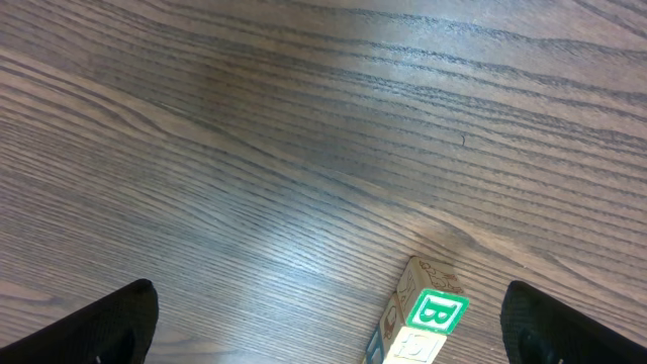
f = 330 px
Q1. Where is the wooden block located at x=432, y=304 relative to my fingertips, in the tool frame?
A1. right 6.2 centimetres, down 7.3 centimetres and forward 6.7 centimetres

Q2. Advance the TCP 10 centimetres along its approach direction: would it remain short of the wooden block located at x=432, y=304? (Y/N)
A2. N

